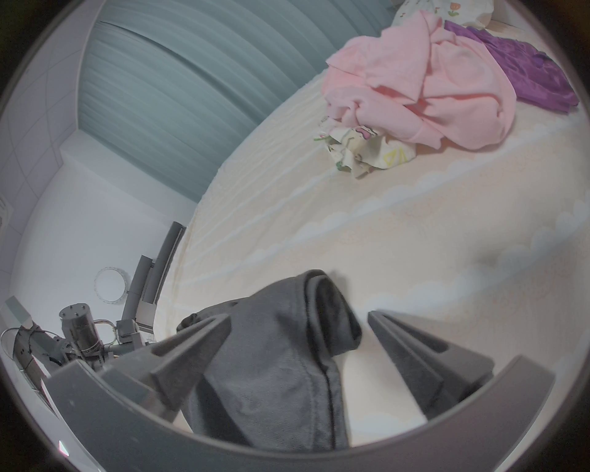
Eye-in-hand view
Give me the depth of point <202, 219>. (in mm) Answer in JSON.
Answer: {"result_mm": 663}
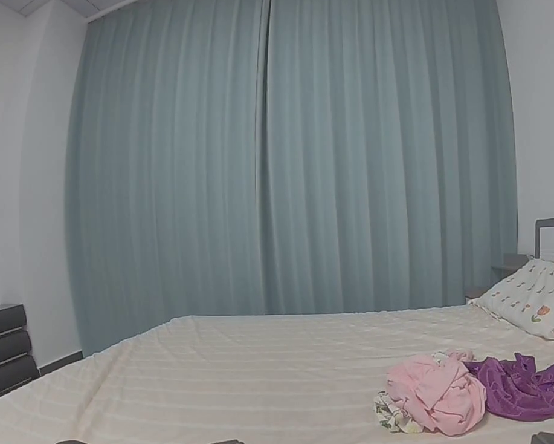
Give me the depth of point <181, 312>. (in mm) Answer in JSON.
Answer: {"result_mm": 2180}
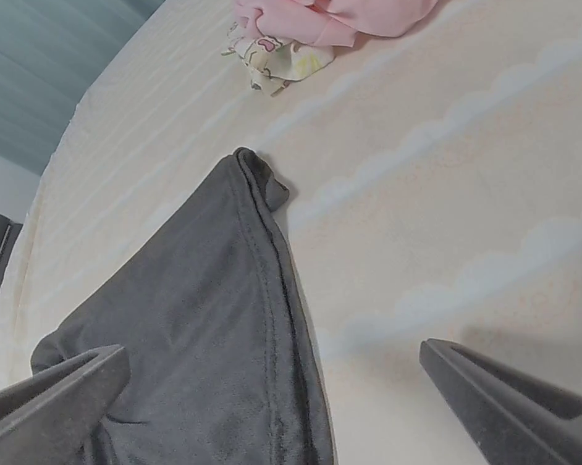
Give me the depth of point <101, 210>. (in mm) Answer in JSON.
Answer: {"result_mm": 423}
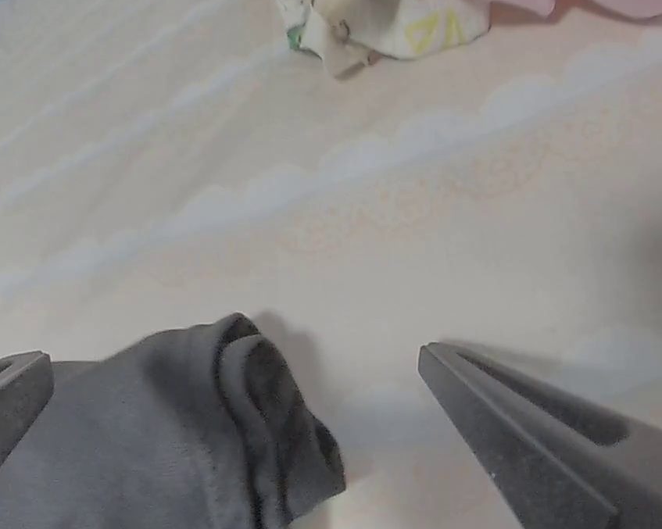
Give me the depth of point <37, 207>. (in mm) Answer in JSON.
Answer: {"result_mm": 222}
